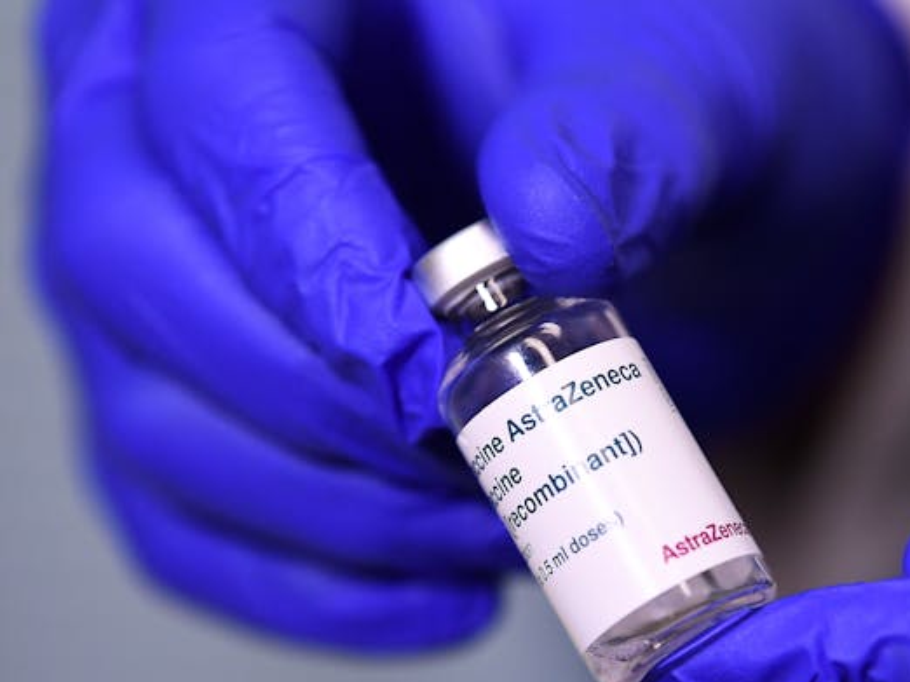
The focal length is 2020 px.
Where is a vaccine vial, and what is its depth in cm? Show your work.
Pixel: (588, 463)
Endpoints: (452, 239), (692, 637)
Size in pixels = √((692 − 452)² + (637 − 239)²) = 465 px
Actual size ≈ 5.4 cm
Distance = focal length × actual size / size in pixels = 2020 × 5.4 / 465 = 23.5 cm
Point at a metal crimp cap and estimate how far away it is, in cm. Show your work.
Pixel: (461, 267)
Endpoints: (424, 299), (497, 236)
Size in pixels = √((497 − 424)² + (299 − 236)²) = 96 px
Actual size ≈ 1.2 cm
Distance = focal length × actual size / size in pixels = 2020 × 1.2 / 96 = 25.2 cm
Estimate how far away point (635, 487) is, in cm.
23.1
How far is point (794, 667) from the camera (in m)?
0.236
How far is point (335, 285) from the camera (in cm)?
26.9
